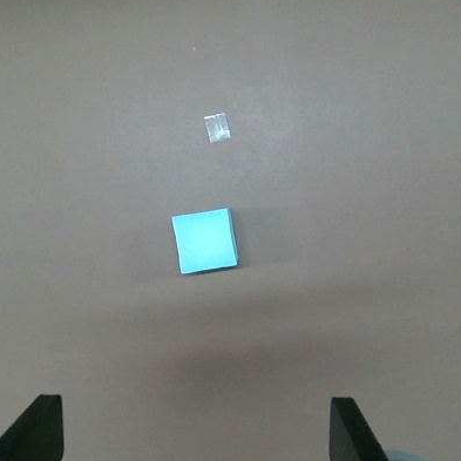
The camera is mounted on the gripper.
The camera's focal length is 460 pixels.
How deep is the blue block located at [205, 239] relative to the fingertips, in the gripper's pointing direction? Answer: Looking down the gripper's axis, the fingertips are behind the blue block located at [205, 239] by 0.315 m.
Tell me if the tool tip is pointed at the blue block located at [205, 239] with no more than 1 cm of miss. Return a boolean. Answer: False
